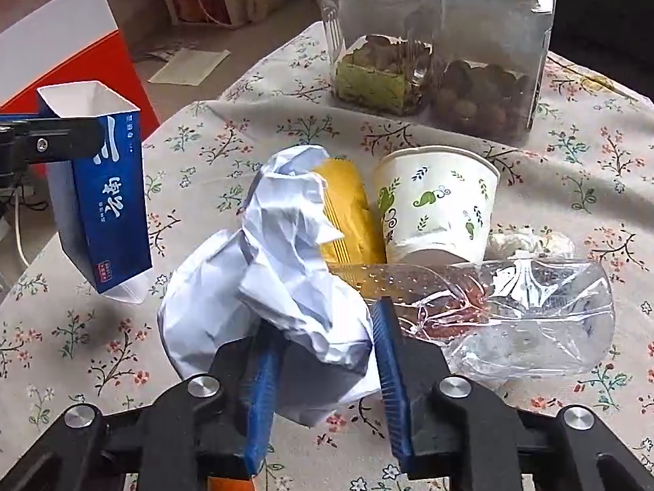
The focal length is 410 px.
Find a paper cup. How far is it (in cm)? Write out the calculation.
Location: (437, 193)
Opposite edges: (376, 209), (493, 203)
Size in pixels = √((493 - 376)² + (209 - 203)²) = 117 px
True size ≈ 7.3 cm
Depth = focal length · true size / size in pixels = 410 · 7.3 / 117 = 25.6 cm
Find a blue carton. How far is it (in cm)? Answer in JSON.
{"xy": [96, 196], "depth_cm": 17.8}
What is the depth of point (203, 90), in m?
0.932
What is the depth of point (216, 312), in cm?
11.3
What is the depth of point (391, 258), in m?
0.227
